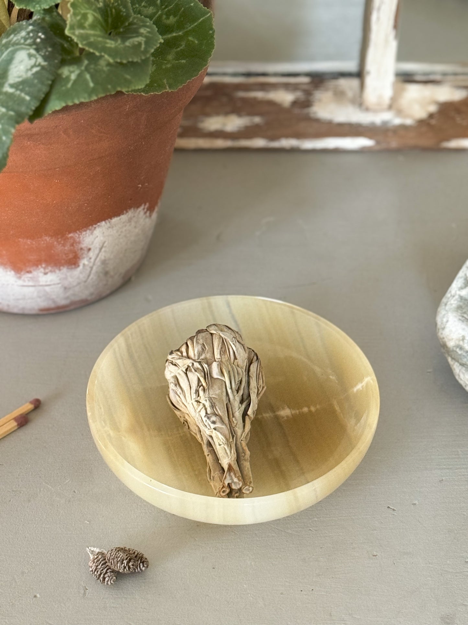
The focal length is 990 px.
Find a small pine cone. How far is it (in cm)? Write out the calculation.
Pixel: (126, 560)
Endpoints: (105, 556), (148, 564)
Apparent size = √((148 - 105)² + (564 - 556)²) = 44 px
Actual size ≈ 1.5 cm
Distance from the camera = focal length × actual size / apparent size = 990 × 1.5 / 44 = 33.8 cm
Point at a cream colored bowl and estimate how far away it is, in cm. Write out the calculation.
Pixel: (284, 423)
Endpoints: (89, 413), (376, 405)
Apparent size = √((376 - 89)² + (413 - 405)²) = 287 px
Actual size ≈ 10.5 cm
Distance from the camera = focal length × actual size / apparent size = 990 × 10.5 / 287 = 36.2 cm
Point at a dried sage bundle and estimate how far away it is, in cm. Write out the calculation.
Pixel: (218, 402)
Endpoints: (206, 328), (233, 496)
Apparent size = √((233 - 206)² + (496 - 328)²) = 170 px
Actual size ≈ 6.0 cm
Distance from the camera = focal length × actual size / apparent size = 990 × 6.0 / 170 = 34.9 cm
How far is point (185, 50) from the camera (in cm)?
36.1
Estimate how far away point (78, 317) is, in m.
0.441
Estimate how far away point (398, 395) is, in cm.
40.2
